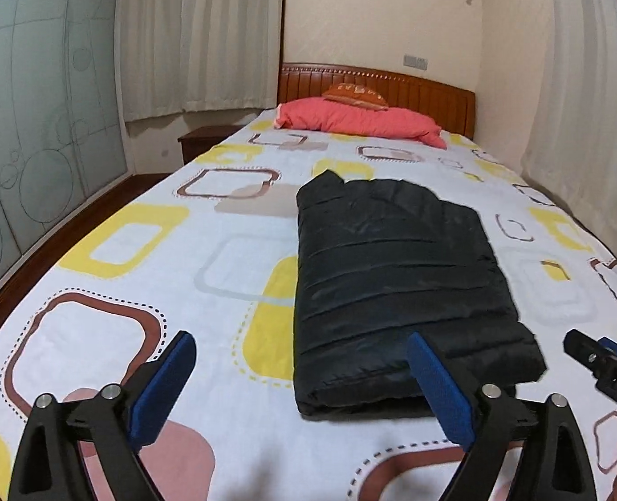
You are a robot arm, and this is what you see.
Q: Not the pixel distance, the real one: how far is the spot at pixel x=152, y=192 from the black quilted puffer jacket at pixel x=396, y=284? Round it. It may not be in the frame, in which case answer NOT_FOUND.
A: approx. 55 cm
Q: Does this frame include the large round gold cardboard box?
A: no
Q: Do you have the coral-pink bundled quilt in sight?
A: yes
